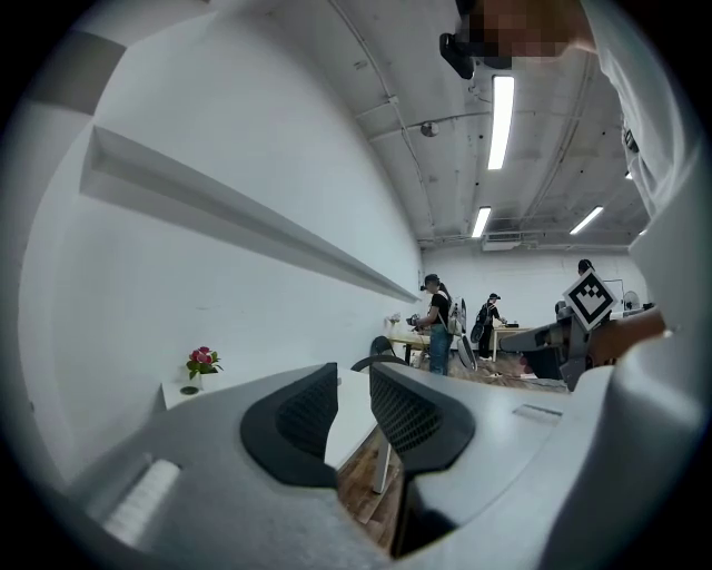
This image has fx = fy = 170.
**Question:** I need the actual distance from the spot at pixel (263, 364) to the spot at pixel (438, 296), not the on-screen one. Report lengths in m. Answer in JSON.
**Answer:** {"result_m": 1.89}

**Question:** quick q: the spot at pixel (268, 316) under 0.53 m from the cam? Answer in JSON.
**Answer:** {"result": false}

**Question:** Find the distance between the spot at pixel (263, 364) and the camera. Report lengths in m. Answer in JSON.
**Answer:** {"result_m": 0.74}

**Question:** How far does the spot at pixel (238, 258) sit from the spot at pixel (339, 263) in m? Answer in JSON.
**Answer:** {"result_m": 0.81}

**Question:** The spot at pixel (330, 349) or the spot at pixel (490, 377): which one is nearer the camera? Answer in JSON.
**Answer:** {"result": "spot at pixel (330, 349)"}

